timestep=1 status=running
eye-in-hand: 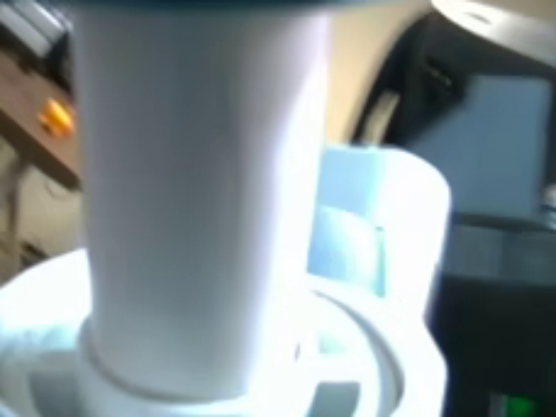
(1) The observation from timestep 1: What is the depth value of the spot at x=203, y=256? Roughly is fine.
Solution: Approximately 7 cm.
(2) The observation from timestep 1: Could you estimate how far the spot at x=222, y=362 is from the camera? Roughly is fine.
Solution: Approximately 8 cm.
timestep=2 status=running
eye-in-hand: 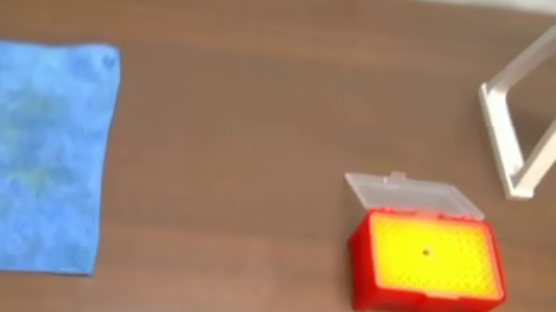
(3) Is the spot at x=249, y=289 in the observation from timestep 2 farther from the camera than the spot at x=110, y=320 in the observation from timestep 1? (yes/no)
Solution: Yes.
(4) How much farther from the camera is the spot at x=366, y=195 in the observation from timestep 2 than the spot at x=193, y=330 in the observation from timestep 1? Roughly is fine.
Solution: 55 cm.
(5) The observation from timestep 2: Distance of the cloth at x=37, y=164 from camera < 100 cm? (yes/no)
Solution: Yes.
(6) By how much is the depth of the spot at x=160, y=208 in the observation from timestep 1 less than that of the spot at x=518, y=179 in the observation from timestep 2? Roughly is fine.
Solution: 60 cm.
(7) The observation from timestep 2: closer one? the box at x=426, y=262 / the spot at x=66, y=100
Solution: The box at x=426, y=262.
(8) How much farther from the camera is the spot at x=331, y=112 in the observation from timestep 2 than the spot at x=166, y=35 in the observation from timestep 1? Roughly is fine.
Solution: 64 cm.
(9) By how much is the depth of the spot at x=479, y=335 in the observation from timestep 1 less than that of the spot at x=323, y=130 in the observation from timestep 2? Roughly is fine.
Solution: 50 cm.
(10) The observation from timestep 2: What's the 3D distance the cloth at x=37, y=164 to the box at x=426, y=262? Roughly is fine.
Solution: Approximately 40 cm.
